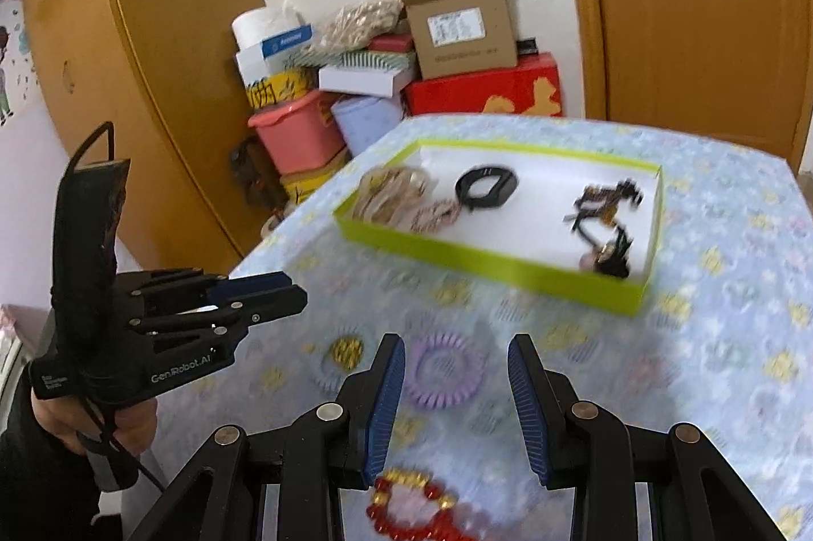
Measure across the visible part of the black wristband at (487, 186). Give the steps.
Actual size ≈ 6.1 cm
Endpoints: (455, 191), (518, 183)
Size in pixels = √((518 - 455)² + (191 - 183)²) = 64 px
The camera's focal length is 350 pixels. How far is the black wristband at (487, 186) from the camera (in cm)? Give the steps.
Depth = focal length × actual size / size in pixels = 350 × 6.1 / 64 = 33.4 cm
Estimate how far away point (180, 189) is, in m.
0.655
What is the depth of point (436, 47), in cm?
75.9
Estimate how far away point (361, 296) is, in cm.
27.9
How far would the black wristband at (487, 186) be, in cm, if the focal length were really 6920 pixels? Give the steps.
Depth = focal length × actual size / size in pixels = 6920 × 6.1 / 64 = 659.6 cm
